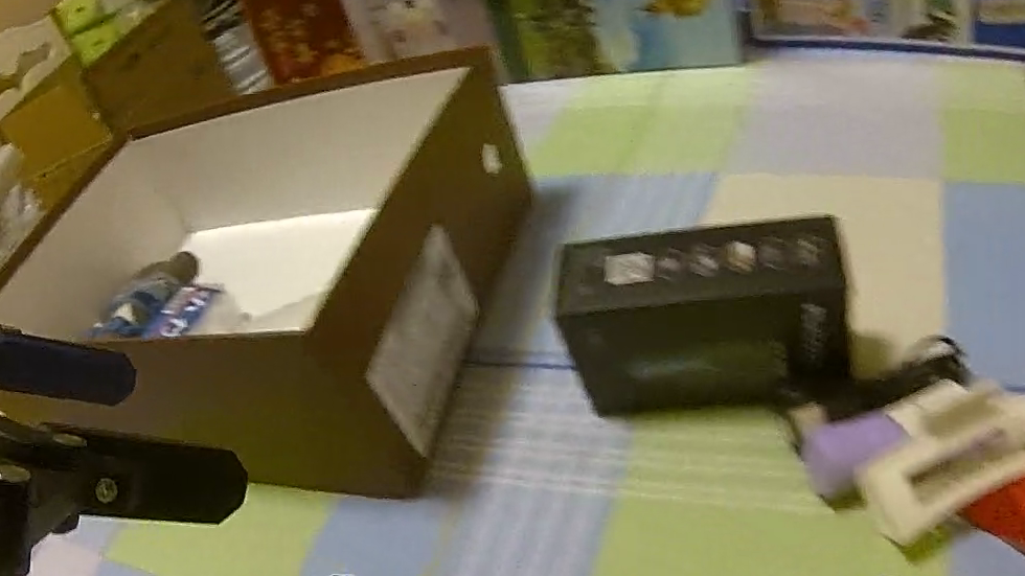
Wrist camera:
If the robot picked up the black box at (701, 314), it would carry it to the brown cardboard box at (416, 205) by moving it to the left in the frame.
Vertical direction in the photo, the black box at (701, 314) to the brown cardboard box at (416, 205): up.
